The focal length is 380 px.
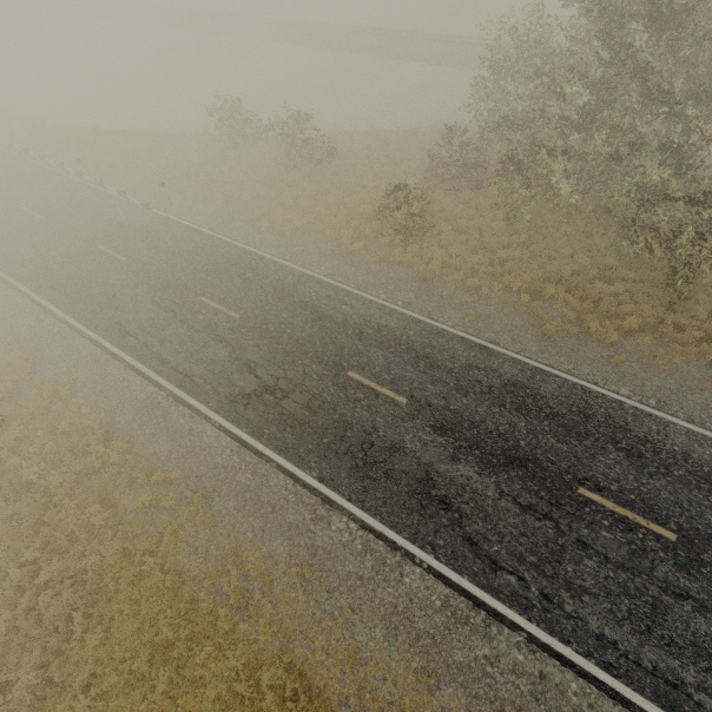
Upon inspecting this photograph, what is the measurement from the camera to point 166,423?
40.5 ft

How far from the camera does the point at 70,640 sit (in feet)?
29.7

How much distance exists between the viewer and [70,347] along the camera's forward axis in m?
14.6

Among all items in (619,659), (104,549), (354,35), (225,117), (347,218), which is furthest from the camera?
(354,35)

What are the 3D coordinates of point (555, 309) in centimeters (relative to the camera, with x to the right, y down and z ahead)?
(762, -178, 1458)

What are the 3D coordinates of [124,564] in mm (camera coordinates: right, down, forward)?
(-6236, 5597, 10029)

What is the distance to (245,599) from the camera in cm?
928

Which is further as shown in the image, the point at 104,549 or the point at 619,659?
the point at 104,549

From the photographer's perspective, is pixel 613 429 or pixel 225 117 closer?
pixel 613 429

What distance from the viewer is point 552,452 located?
10.9 meters

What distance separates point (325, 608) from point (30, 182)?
95.6ft

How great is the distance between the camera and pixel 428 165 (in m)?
20.4

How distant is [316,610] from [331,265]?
12.8m

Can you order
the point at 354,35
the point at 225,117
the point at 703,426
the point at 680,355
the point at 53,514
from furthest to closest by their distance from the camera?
the point at 354,35, the point at 225,117, the point at 680,355, the point at 703,426, the point at 53,514

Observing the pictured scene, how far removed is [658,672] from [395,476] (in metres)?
6.63

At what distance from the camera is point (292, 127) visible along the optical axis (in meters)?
19.7

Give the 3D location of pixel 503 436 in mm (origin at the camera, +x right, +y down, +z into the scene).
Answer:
(4350, 2377, 11217)

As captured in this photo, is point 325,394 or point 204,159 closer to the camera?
point 325,394

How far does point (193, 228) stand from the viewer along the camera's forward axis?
1894cm

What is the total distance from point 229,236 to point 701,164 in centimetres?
1838

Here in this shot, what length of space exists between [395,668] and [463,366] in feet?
27.7

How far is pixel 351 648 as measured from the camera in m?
8.60
